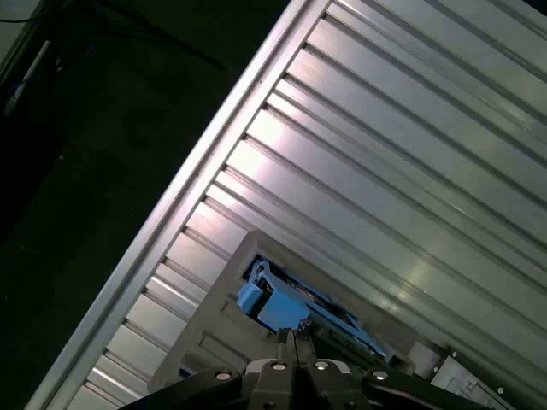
Distance of the point at <70, 94> from the lens?
[a] 22.3 inches
[b] 46.5 inches

b

Give the 3D distance separating the point at <399, 304> and the point at <444, 113>.
[a] 13.1 inches
[b] 20.2 inches
[c] 31.2 inches
[d] 8.5 inches

d

In the actual world, the point at <523, 314> is how far from the point at <189, 293>?
[a] 6.8 inches
[b] 14.6 inches

b

